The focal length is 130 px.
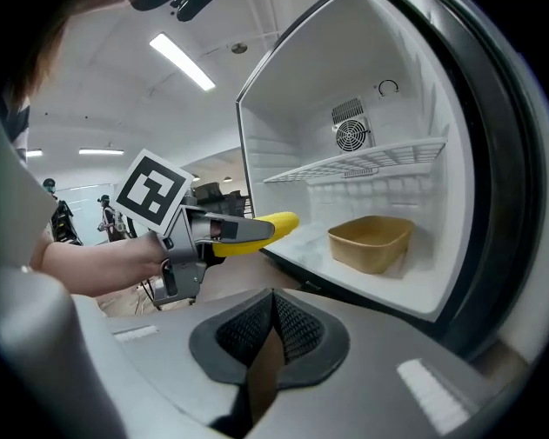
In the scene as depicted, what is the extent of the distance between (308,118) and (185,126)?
3.210 meters

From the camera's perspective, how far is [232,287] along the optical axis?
0.945 ft

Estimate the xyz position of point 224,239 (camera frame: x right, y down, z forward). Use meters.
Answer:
(-0.061, 0.024, 0.151)

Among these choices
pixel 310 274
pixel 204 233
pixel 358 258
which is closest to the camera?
pixel 204 233

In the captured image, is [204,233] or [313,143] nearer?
[204,233]

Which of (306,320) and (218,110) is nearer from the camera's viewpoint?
(306,320)

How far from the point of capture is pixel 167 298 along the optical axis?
117 mm

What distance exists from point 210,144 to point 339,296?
3409mm

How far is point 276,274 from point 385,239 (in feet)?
0.888

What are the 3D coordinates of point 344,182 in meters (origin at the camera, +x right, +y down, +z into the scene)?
(0.196, -0.104, 0.333)

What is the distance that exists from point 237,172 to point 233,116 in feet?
5.305

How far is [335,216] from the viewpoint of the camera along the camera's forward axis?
0.380 meters

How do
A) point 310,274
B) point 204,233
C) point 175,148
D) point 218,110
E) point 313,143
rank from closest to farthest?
point 204,233
point 310,274
point 313,143
point 218,110
point 175,148

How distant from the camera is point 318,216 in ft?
1.435

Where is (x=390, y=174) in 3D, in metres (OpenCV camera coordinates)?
(0.259, -0.102, 0.230)

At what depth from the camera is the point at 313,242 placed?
1.035 feet

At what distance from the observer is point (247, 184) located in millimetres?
355

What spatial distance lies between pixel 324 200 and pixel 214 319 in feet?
1.351

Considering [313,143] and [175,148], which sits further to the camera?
[175,148]

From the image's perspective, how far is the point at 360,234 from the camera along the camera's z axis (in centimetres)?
27.4

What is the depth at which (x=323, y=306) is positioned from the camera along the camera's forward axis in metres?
0.078

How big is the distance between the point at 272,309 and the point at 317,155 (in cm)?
41.7

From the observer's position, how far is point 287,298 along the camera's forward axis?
0.091 m
